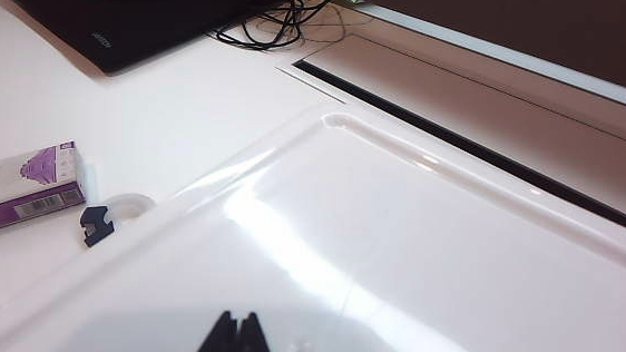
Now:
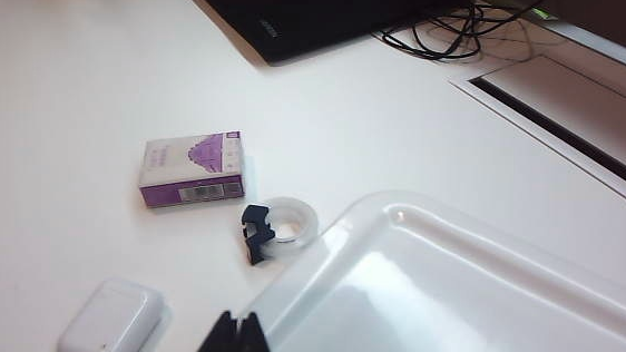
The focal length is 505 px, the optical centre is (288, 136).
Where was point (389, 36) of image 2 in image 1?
[222, 34]
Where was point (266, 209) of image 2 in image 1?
[105, 208]
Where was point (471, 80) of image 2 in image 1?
[295, 64]
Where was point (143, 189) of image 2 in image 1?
out of view
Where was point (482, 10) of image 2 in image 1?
[303, 1]
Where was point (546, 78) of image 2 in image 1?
[356, 53]
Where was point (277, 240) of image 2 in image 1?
[117, 233]
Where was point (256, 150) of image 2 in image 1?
[97, 157]
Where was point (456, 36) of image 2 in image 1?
[280, 26]
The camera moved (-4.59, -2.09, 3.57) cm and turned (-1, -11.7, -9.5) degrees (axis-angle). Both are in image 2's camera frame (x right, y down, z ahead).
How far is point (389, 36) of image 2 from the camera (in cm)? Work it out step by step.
In image 1: (222, 34)
Lens distortion: small
With the camera's turn undone = (222, 34) rotated by (1, 11.7, 9.5) degrees = (344, 24)
Disparity in x = 344 - 389 = -45 px
Pixels from centre = 344 - 288 = 56 px
Depth = (focal length * move right - pixels from centre * move ahead) / disparity = (505 * (-4.59) - 56 * 3.57) / (-45) = (-2317.95 - 199.92) / (-45) = -2517.87 / (-45) = 56.0 cm
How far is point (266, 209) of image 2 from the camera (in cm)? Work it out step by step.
In image 1: (105, 208)
Lens distortion: small
With the camera's turn undone = (105, 208) rotated by (1, 11.7, 9.5) degrees = (207, 174)
Disparity in x = 207 - 266 = -59 px
Pixels from centre = 207 - 288 = -81 px
Depth = (focal length * move right - pixels from centre * move ahead) / disparity = (505 * (-4.59) - (-81) * 3.57) / (-59) = (-2317.95 - (-289.17)) / (-59) = -2028.78 / (-59) = 34.4 cm
